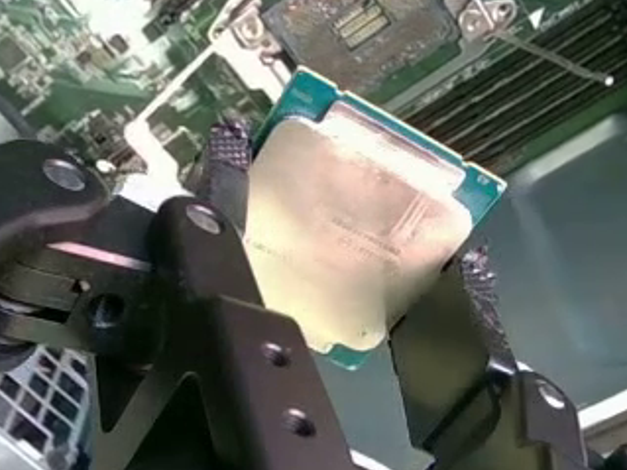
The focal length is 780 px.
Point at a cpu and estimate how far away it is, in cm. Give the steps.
Location: (384, 270)
Endpoints: (248, 168), (432, 279)
Size in pixels = √((432 − 248)² + (279 − 168)²) = 215 px
True size ≈ 4.0 cm
Distance from the camera = focal length × true size / size in pixels = 780 × 4.0 / 215 = 14.5 cm
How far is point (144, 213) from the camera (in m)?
0.122
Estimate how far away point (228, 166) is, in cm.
13.6
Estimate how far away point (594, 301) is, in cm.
25.4
